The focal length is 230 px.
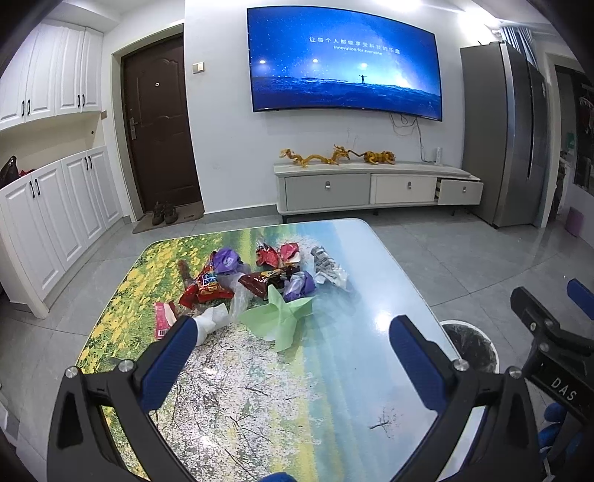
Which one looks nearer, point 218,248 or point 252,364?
point 252,364

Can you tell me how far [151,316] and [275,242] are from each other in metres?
0.296

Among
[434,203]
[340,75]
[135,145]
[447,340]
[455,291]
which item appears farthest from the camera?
[135,145]

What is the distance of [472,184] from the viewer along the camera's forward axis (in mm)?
1445

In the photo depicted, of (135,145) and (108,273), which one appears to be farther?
(135,145)

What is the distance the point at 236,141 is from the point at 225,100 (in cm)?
33.1

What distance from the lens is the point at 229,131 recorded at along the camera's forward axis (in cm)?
143.5

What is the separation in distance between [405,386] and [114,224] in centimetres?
264.1

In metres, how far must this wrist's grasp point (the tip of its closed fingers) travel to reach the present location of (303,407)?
0.148

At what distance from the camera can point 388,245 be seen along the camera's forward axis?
1.327 m

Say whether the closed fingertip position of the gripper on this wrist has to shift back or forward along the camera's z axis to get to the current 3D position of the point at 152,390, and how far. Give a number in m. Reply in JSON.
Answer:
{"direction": "back", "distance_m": 0.073}

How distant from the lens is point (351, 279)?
0.374 metres

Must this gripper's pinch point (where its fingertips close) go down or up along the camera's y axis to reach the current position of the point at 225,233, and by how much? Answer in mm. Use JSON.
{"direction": "up", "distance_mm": 76}

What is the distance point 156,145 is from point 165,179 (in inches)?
15.59

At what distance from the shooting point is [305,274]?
34.2 centimetres

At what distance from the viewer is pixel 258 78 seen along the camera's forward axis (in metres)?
1.188

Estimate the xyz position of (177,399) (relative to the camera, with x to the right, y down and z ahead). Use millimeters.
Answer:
(-137, 177, 200)

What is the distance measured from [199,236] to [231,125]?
4.046ft

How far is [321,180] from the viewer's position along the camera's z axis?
1.402 m

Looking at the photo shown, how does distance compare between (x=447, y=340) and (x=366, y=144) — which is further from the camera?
(x=366, y=144)

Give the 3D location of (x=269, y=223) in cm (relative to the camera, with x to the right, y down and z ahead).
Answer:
(-17.9, -19.9, 168.0)

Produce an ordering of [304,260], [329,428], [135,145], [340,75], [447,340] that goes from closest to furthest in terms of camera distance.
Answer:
[329,428] < [447,340] < [304,260] < [340,75] < [135,145]

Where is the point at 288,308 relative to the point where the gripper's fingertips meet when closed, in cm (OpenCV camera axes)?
(-0.7, 3.9, 14.8)

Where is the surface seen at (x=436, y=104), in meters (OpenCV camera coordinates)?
(1.188, -1.214, 1.330)

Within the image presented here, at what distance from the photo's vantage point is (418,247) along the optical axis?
1.277 m

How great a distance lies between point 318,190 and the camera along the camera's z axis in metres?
1.435

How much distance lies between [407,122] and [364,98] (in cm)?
46.5
